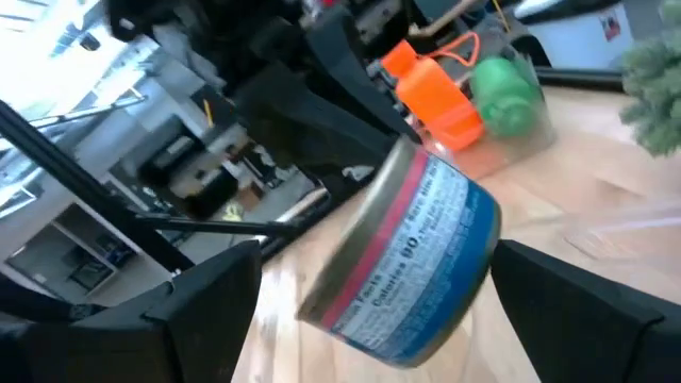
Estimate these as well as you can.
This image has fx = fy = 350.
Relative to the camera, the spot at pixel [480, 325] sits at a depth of 29.3 cm.
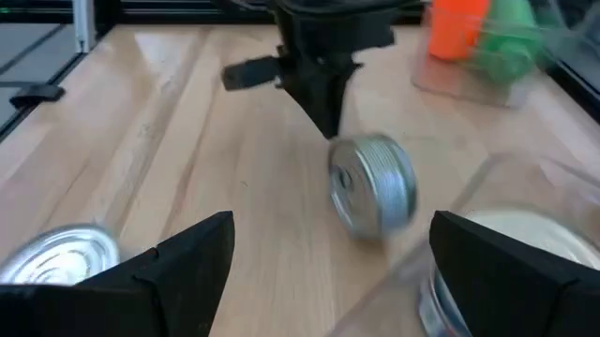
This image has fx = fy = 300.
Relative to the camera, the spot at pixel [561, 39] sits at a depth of 34.3 cm.
